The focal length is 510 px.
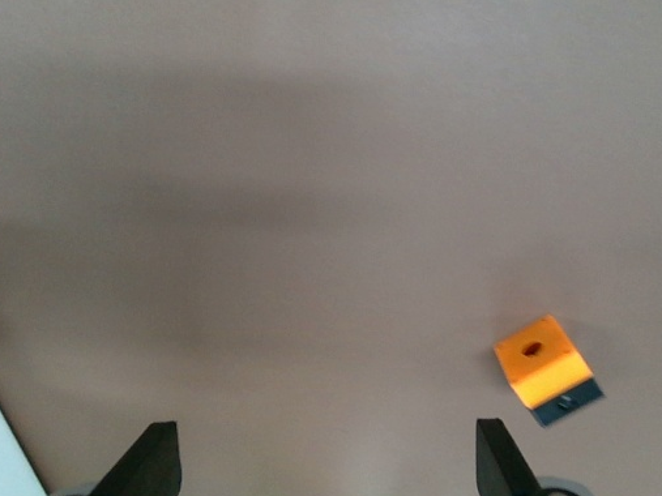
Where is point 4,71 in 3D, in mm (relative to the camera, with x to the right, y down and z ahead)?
(-299, -162, 477)

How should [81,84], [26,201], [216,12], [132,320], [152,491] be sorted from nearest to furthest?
[152,491], [216,12], [81,84], [26,201], [132,320]

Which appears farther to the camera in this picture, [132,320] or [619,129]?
[132,320]

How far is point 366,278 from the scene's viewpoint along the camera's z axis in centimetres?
53.0

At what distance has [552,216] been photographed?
19.39 inches

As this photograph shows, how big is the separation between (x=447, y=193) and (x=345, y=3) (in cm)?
19.7

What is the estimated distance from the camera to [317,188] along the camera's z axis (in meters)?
0.50

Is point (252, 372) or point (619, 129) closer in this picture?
point (619, 129)

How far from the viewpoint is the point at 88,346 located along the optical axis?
0.58 metres

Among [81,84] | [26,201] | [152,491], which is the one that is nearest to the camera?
[152,491]

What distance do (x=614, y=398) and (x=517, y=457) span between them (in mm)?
538

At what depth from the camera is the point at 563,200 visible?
486mm

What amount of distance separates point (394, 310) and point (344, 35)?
0.912ft

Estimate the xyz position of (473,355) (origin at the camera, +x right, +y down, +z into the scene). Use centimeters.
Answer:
(15.9, 12.1, 55.7)

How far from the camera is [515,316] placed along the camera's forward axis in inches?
21.09

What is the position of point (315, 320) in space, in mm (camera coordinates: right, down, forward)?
(-16, 79, 551)

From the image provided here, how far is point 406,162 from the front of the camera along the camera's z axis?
48.3 cm

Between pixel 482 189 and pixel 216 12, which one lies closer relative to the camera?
pixel 216 12

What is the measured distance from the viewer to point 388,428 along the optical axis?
0.60m

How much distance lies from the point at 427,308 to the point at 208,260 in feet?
0.78

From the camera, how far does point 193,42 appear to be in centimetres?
45.6

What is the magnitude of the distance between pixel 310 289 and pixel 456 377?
0.20 meters

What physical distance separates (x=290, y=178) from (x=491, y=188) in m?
0.20
